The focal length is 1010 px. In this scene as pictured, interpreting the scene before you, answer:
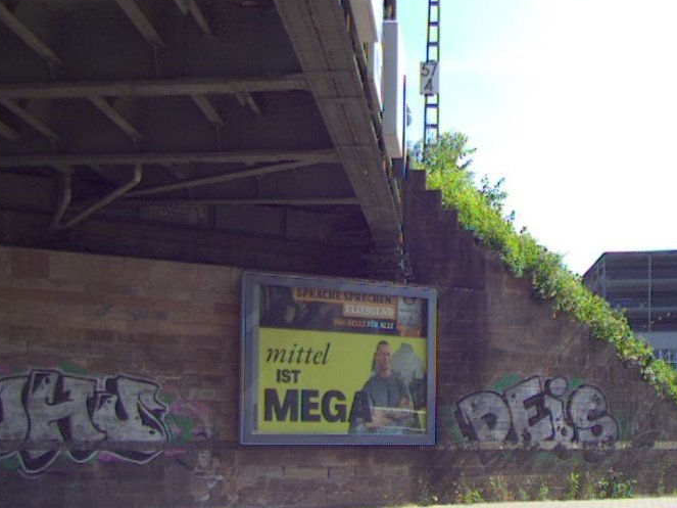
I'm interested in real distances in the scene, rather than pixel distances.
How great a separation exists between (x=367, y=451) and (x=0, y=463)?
6459 mm

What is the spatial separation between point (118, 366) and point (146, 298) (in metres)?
1.17

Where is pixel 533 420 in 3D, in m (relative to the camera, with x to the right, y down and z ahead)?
(3.99, 3.26, 20.25)

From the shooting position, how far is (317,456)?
57.9 ft

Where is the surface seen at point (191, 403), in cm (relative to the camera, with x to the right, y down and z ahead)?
(-247, 239, 1672)

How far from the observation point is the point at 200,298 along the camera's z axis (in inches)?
671

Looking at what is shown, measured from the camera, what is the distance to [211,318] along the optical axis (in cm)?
1709

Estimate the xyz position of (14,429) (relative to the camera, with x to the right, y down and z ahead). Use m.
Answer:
(-4.97, 2.59, 15.26)

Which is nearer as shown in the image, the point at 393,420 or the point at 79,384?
the point at 79,384

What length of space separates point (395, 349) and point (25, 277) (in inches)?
262

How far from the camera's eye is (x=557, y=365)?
20.6 meters

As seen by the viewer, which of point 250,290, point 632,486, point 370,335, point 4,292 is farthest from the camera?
point 632,486

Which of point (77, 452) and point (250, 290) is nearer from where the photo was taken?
point (77, 452)

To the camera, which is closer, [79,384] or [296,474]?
[79,384]

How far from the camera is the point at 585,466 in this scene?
2066cm

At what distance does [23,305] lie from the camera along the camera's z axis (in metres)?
15.6

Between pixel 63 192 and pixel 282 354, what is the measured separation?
4.39 meters

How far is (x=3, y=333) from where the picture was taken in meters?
15.4

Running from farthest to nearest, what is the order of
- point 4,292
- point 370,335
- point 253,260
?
1. point 253,260
2. point 370,335
3. point 4,292

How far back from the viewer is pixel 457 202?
2060 cm

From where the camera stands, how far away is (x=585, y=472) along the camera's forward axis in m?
20.5

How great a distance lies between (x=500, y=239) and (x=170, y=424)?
25.7ft

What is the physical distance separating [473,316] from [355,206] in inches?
122
